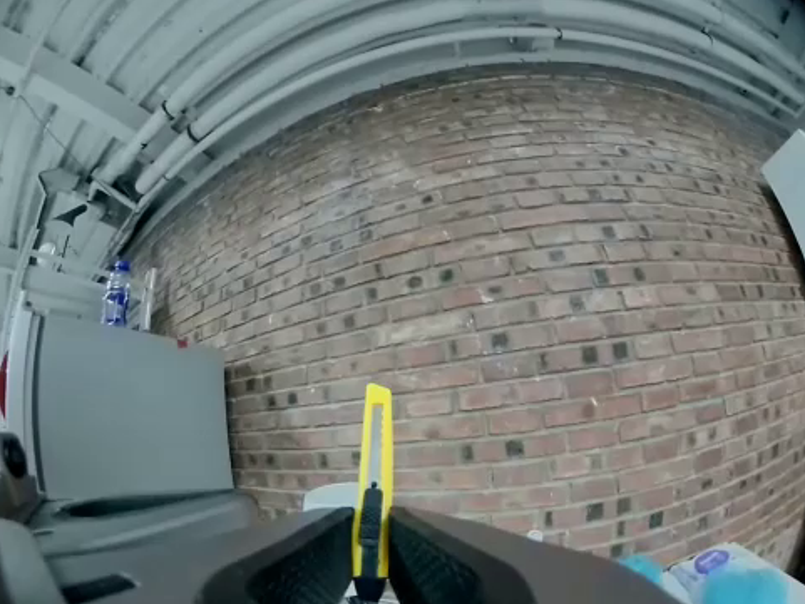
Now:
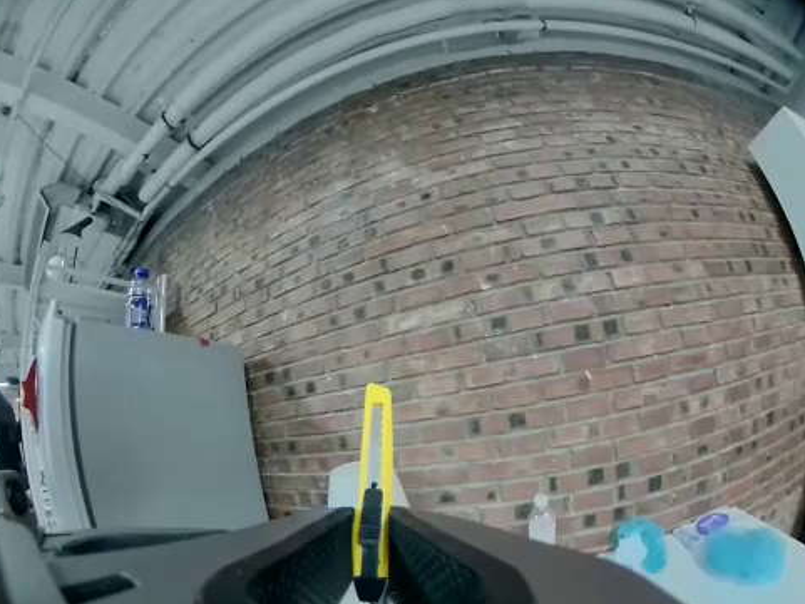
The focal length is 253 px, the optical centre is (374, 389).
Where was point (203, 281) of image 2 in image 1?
[192, 278]
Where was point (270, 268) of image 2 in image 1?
[259, 268]
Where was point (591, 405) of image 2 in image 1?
[595, 435]
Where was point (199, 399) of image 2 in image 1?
[172, 404]
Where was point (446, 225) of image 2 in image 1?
[447, 230]
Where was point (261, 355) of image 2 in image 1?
[244, 360]
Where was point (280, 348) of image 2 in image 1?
[263, 354]
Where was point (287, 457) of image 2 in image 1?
[264, 471]
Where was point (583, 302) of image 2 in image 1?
[591, 321]
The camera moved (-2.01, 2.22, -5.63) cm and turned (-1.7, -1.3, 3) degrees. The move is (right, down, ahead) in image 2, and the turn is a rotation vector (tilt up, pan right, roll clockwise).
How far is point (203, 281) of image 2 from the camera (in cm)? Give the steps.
In image 1: (192, 278)
Lens distortion: too large to triangulate
Depth by eye ≈ 96.1 cm
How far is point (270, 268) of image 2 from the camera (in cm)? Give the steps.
In image 1: (259, 268)
Lens distortion: too large to triangulate
Depth by eye ≈ 81.3 cm
